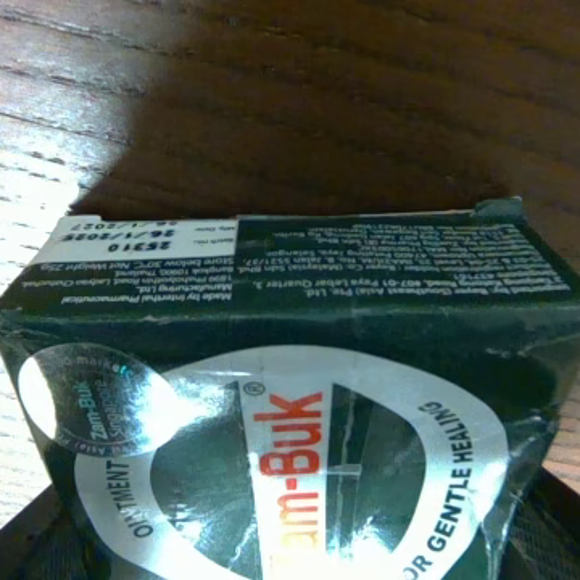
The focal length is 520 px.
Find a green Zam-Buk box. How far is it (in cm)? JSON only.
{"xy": [294, 376], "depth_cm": 5.3}
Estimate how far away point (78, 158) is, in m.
0.07
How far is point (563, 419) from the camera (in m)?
0.09
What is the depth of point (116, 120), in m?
0.07
